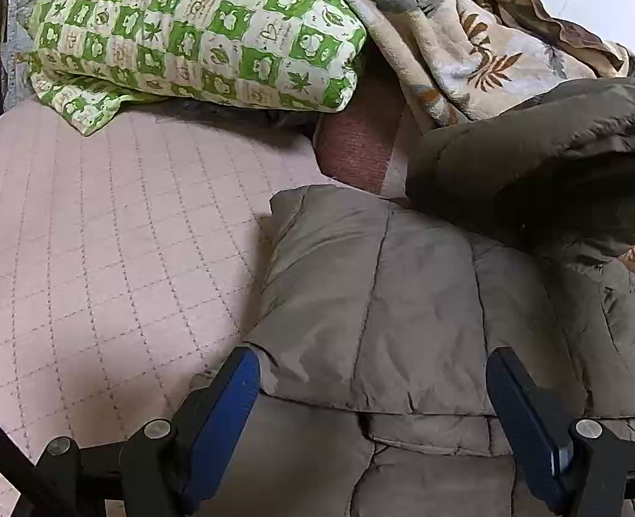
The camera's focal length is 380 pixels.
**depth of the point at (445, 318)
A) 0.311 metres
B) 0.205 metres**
B

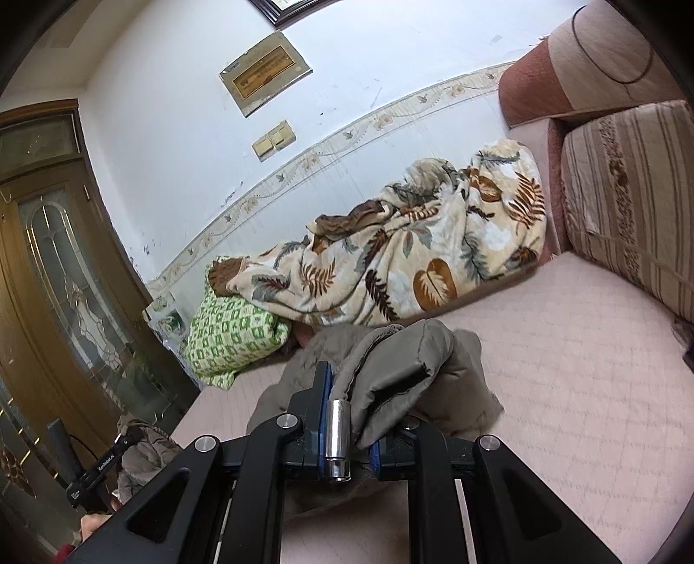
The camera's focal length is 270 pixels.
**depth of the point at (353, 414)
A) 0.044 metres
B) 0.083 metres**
B

